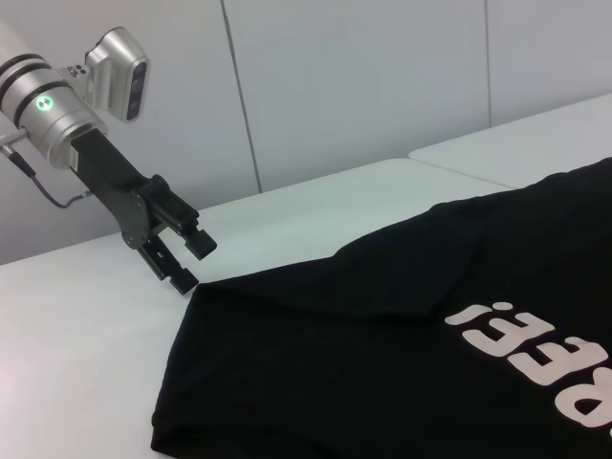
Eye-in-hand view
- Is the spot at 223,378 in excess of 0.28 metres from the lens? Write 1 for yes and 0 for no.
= 1
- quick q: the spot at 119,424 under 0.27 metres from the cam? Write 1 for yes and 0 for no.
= 0
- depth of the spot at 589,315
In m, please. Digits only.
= 0.391
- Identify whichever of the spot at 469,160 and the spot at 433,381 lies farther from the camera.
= spot at 469,160
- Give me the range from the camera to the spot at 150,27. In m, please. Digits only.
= 0.741
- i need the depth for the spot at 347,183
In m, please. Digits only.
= 0.773
